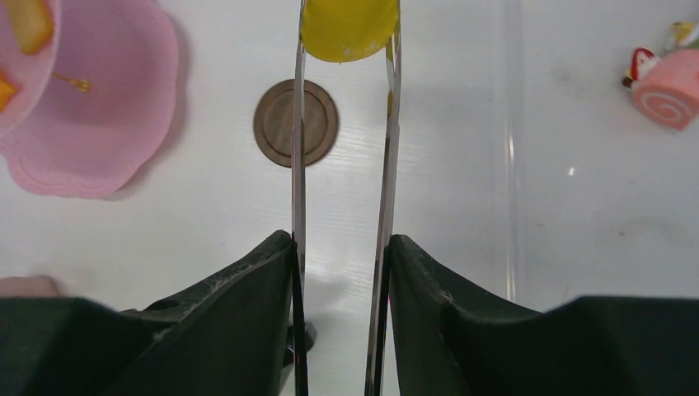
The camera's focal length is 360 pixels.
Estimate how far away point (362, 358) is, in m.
0.361
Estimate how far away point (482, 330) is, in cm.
4.8
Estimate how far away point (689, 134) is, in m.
0.308
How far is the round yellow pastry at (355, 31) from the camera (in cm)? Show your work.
True size ≈ 3.9 cm
Edge pixels: (301, 31), (394, 31)
Size in pixels = 394 − 301 = 93 px
Distance from the camera = focal length × true size / size in pixels = 360 × 3.9 / 93 = 15.1 cm
